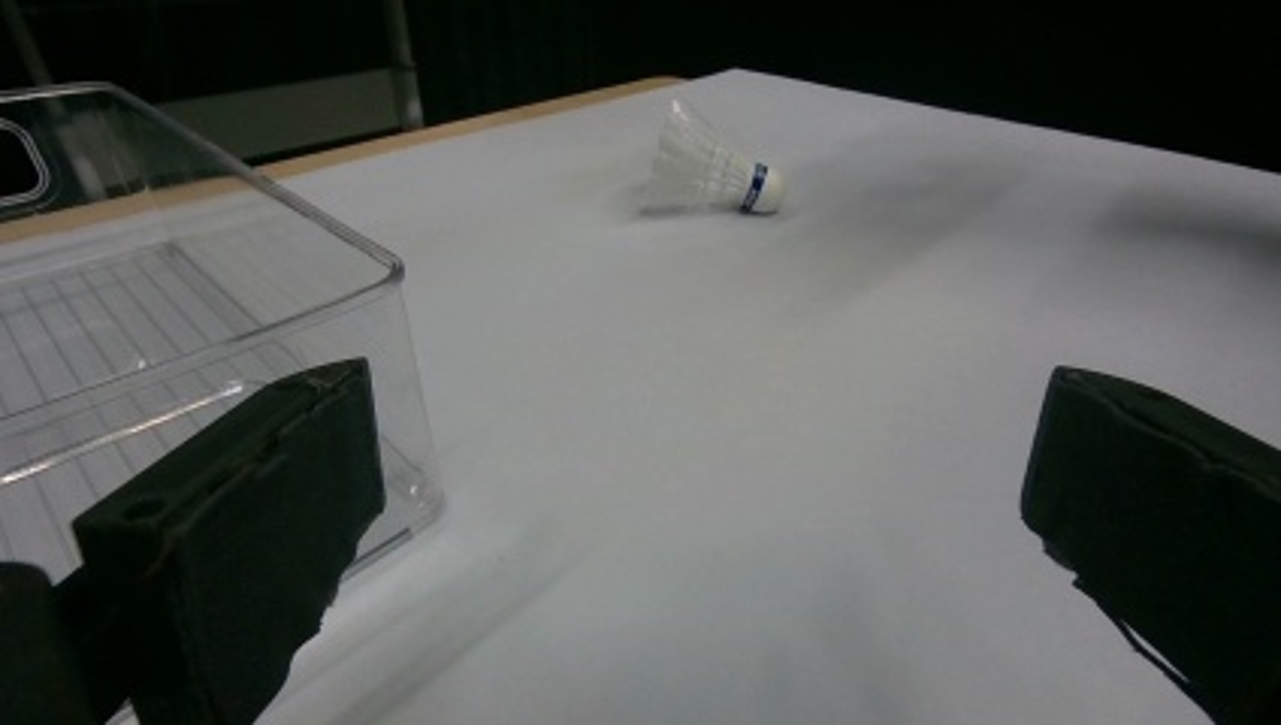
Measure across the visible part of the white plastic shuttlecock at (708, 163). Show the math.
Actual span ≈ 7.4 cm
Edges: (659, 149), (784, 185)
Apparent span = √((784 − 659)² + (185 − 149)²) = 130 px
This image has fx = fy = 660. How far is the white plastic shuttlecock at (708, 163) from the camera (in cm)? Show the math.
Distance from the camera = focal length × actual span / apparent span = 660 × 7.4 / 130 = 37.6 cm
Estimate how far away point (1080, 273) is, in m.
0.33
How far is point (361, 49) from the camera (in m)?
1.69
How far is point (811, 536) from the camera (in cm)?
19.0
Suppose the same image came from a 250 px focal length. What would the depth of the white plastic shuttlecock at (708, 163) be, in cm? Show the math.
Distance from the camera = focal length × actual span / apparent span = 250 × 7.4 / 130 = 14.2 cm
